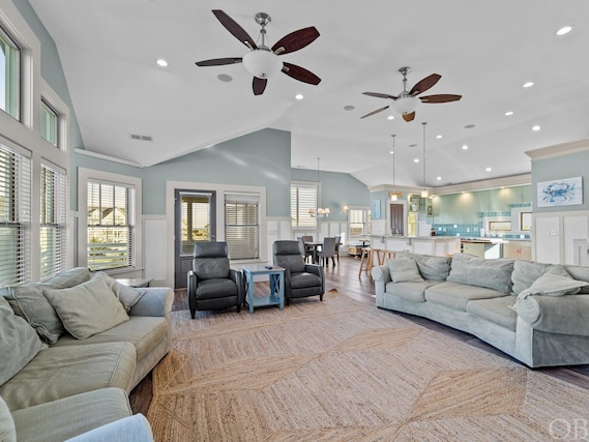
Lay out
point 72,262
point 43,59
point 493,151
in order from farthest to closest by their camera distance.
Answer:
point 493,151
point 72,262
point 43,59

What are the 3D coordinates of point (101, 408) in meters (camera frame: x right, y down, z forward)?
(-0.84, 0.82, 1.34)

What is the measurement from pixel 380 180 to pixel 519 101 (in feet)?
21.3

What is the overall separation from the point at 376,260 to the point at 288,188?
3103 mm

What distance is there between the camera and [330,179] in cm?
1135

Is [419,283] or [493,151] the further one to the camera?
[493,151]

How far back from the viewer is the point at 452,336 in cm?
327

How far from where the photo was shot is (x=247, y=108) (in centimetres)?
470

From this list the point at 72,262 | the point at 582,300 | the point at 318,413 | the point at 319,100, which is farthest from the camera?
the point at 319,100

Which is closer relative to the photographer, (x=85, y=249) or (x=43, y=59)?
(x=43, y=59)

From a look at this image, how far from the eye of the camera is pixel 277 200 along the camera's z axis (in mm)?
6645

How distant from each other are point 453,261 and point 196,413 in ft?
11.6

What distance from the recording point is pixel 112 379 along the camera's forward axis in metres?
1.68

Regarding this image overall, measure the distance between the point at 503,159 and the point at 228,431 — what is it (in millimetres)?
8995

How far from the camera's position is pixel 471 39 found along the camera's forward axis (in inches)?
123

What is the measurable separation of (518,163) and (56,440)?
32.6 feet

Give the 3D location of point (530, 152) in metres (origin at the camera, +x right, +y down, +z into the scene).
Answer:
(4.71, -1.36, 5.78)

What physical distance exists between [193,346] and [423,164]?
877 cm

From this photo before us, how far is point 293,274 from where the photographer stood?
4976 millimetres

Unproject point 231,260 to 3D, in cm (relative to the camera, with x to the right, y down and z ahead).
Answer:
(-132, 83, 630)

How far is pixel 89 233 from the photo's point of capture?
15.0ft

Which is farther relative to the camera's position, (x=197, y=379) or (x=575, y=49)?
(x=575, y=49)

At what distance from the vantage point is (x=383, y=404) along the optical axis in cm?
210
